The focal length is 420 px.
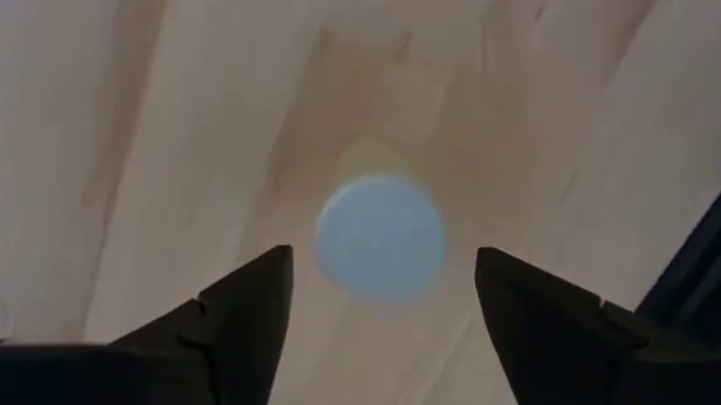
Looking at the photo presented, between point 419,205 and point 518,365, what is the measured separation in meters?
0.039

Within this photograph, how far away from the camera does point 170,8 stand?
12.6 centimetres

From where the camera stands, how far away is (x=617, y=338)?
62 millimetres

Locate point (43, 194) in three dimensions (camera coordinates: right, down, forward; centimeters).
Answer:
(-11.5, -0.3, 14.7)

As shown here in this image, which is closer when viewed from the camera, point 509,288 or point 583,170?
point 509,288

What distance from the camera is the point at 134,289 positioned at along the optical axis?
161mm

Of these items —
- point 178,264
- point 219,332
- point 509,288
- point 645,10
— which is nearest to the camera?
point 219,332

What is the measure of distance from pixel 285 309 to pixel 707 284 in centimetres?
15.8

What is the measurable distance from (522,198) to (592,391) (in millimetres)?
92

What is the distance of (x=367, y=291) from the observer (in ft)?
0.285

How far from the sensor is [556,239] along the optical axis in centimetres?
15.4

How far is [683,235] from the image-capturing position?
154 millimetres

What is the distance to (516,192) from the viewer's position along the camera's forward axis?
5.82 inches

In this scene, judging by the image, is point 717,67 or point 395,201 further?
point 717,67

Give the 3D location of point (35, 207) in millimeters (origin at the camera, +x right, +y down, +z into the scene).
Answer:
(-119, 2, 148)

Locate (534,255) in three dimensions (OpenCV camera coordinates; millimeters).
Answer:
(65, 20, 156)

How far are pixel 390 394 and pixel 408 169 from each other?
0.100 meters

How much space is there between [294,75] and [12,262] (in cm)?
13.2

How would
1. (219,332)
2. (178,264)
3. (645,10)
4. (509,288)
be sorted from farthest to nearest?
(178,264), (645,10), (509,288), (219,332)

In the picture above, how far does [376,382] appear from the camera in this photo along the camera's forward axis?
177mm

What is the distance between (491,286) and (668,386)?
4.5 centimetres

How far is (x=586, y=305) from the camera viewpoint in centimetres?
7.3
